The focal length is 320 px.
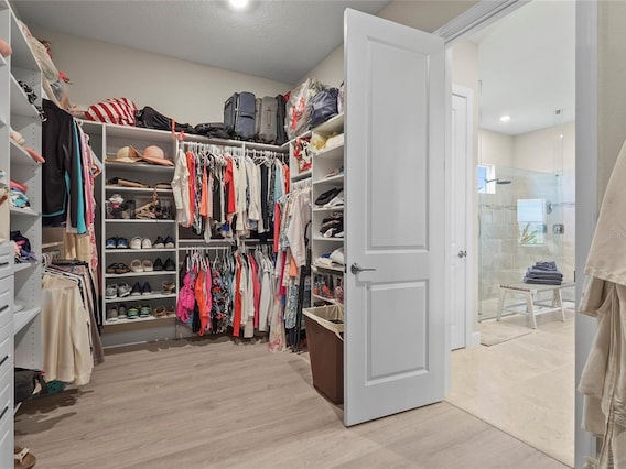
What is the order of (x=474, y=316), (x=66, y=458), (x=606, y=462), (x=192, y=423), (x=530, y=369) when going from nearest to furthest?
(x=606, y=462)
(x=66, y=458)
(x=192, y=423)
(x=530, y=369)
(x=474, y=316)

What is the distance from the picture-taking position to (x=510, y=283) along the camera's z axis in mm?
4243

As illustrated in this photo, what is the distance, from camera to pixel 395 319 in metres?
1.93

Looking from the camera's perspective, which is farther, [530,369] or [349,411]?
[530,369]

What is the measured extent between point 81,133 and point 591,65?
2826 millimetres

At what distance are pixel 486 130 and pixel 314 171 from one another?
4.65 metres

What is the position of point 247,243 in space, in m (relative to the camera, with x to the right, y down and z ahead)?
(-0.74, 0.10, 3.56)

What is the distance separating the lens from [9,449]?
49.4 inches

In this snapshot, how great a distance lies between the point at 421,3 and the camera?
2.29 meters

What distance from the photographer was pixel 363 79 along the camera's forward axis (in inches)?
71.7

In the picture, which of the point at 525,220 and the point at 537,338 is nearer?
the point at 537,338

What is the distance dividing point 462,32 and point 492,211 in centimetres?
286

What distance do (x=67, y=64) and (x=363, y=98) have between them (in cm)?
284

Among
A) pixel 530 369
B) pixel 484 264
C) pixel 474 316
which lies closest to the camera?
pixel 530 369

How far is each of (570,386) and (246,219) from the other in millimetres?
2881

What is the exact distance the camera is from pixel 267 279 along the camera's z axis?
3191mm

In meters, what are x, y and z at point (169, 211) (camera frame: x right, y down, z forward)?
(-1.45, -0.23, 3.19)

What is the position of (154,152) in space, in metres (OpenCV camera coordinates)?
(-1.50, -0.78, 2.99)

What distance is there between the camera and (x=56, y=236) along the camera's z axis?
93.7 inches

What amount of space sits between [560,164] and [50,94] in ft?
20.2

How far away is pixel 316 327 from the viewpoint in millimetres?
2175

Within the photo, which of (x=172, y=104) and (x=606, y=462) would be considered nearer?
(x=606, y=462)

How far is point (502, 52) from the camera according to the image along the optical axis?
3.50 meters
